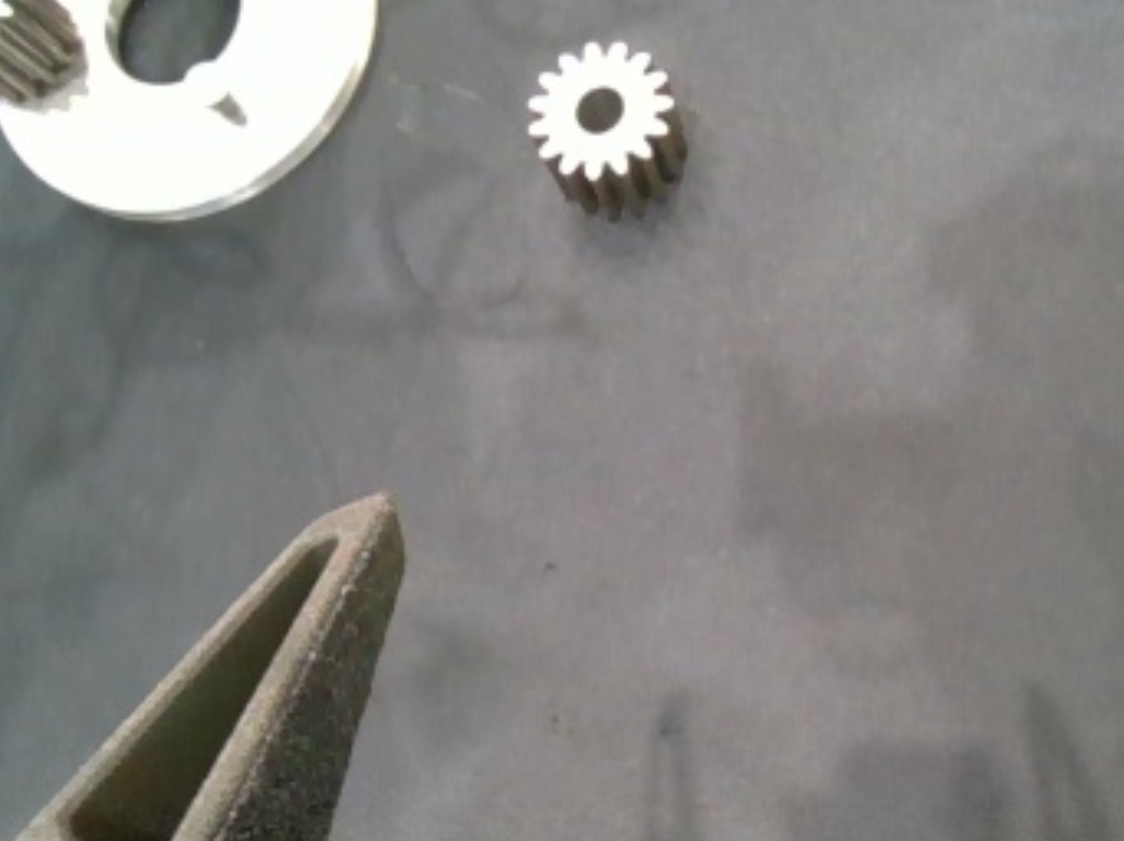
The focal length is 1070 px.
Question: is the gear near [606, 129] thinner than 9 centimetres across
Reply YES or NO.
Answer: YES

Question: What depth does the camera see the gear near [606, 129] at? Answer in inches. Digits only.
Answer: 12

